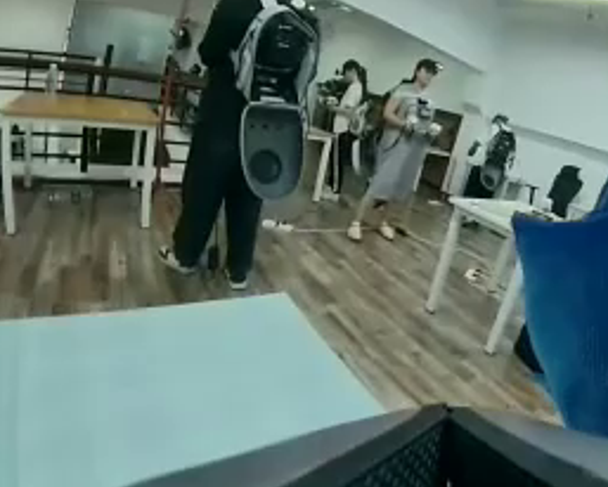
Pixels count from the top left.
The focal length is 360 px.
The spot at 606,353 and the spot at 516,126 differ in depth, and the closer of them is the spot at 606,353.
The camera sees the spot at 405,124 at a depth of 8.8 ft.
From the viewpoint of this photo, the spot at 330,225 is 10.8 ft away.
